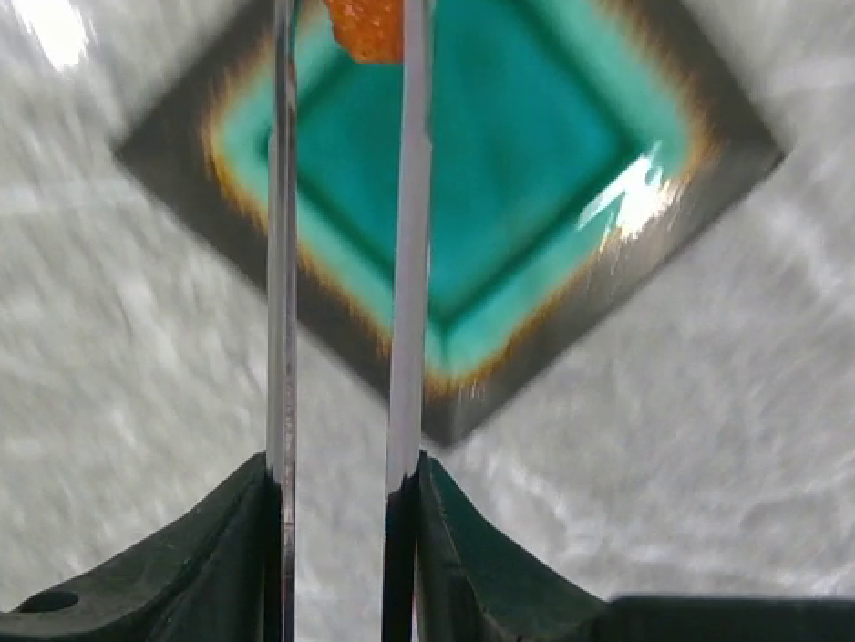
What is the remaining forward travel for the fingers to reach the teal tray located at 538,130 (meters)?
0.199 m.

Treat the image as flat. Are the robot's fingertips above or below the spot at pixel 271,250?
In the image, the robot's fingertips are below the spot at pixel 271,250.

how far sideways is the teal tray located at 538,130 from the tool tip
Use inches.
Should be 3.0 in to the right.

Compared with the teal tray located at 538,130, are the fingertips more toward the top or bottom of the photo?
The fingertips are closer to the bottom edge than the teal tray located at 538,130.

